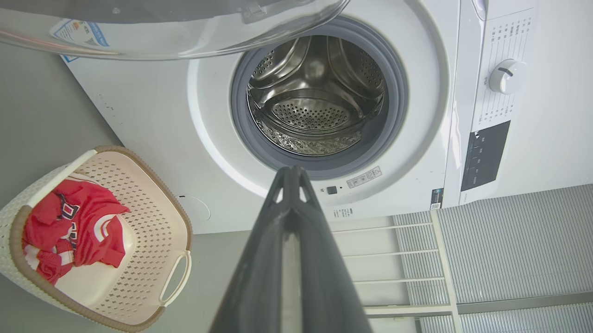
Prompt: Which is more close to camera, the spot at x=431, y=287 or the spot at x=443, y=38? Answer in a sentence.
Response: It looks like the spot at x=443, y=38 is nearer.

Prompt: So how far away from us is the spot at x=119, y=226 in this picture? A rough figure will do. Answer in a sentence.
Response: I'd say 488 millimeters.

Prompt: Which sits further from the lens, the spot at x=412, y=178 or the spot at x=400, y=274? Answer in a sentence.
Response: That's the spot at x=400, y=274.

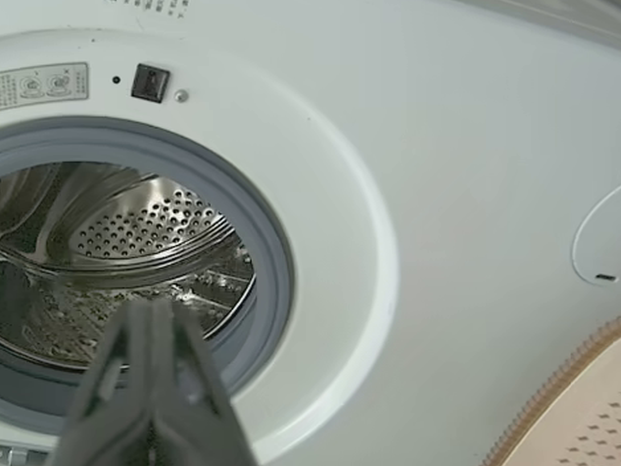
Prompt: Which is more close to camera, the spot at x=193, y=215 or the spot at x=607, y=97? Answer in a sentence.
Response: It looks like the spot at x=607, y=97 is nearer.

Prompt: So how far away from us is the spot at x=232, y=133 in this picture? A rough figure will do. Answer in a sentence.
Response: I'd say 460 millimeters.

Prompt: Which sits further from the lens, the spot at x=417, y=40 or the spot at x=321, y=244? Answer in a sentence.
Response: That's the spot at x=321, y=244.

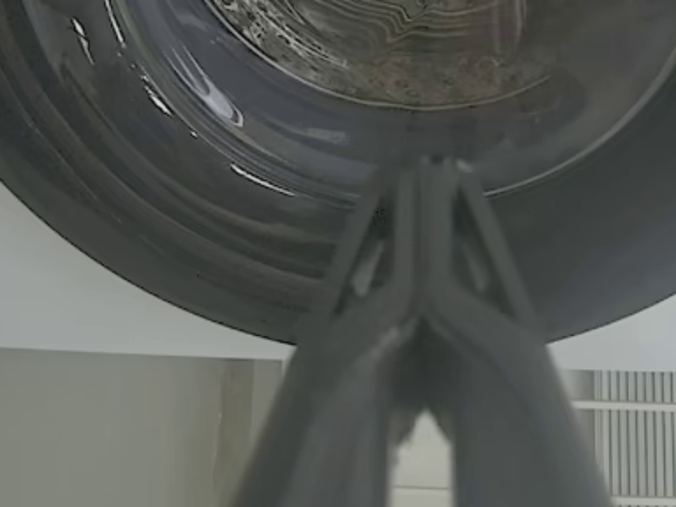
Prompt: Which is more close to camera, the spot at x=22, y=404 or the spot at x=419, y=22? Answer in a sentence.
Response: It looks like the spot at x=419, y=22 is nearer.

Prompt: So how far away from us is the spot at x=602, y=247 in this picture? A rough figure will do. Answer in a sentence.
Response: I'd say 485 millimeters.

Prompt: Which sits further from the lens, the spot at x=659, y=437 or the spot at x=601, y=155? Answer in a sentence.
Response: That's the spot at x=659, y=437.

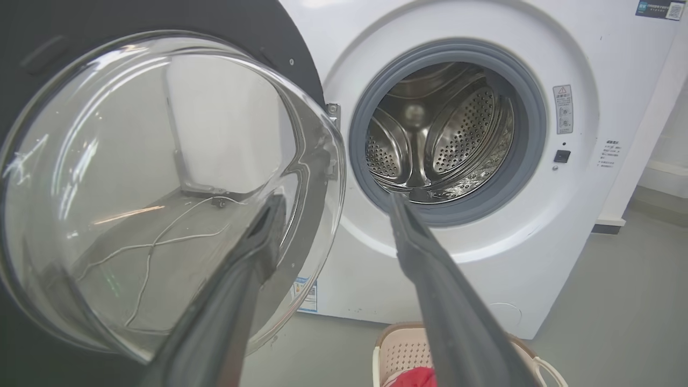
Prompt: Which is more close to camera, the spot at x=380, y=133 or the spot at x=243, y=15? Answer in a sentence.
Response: It looks like the spot at x=243, y=15 is nearer.

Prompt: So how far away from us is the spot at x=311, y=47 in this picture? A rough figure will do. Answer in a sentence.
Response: I'd say 417 millimeters.

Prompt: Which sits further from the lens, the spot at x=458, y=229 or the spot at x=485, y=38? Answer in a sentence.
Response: That's the spot at x=458, y=229.

